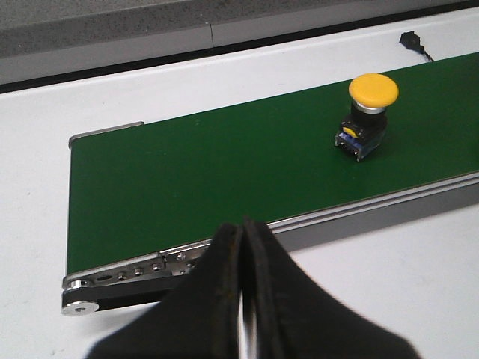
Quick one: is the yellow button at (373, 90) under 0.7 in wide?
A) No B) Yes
A

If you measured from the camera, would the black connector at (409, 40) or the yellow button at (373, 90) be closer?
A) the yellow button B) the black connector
A

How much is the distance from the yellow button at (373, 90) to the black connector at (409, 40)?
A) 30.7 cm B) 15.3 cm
A

